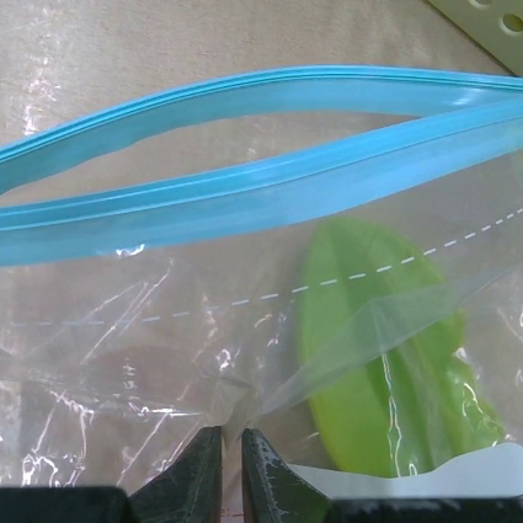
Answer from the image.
Question: What vertical direction in the picture is the blue zip strip located at x=201, y=185 from the zip-top bag located at x=78, y=357, up or down?
Answer: Up.

Question: Which direction must the green starfruit located at x=379, y=357 be moved, horizontally, to be centred in the photograph?
Answer: Left.

Question: On screen, must the green starfruit located at x=379, y=357 move down or up to reach the blue zip strip located at x=201, y=185?
Answer: Up.

Question: Looking at the picture, are the fingertips to the right or to the left of the zip-top bag located at x=78, y=357?
Answer: Right.

Question: If you use the zip-top bag located at x=78, y=357 as a reference, is the blue zip strip located at x=201, y=185 on the left or the right in the photo?
Answer: Right.

Question: The blue zip strip located at x=201, y=185 is fixed. To meet it, should the green starfruit located at x=379, y=357 go farther from the camera or closer to the camera? Reply with one of those two words.
Answer: Closer.

Question: Which way does the zip-top bag located at x=78, y=357 need to move relative to the camera to reach the blue zip strip located at x=201, y=185, farther or closer?
Answer: Closer.

